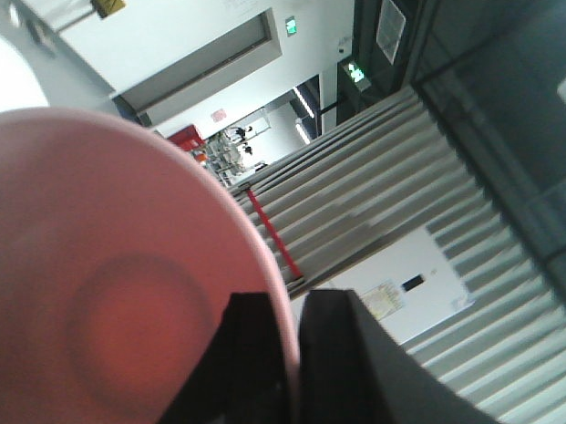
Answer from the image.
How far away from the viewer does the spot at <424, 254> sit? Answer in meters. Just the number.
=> 3.123
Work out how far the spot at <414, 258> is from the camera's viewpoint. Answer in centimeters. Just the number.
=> 313.2
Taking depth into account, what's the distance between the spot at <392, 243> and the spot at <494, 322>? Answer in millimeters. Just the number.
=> 803
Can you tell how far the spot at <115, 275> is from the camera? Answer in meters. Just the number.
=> 0.162
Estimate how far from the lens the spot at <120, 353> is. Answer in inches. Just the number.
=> 6.3
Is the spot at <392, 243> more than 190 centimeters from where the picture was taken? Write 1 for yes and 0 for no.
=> 1
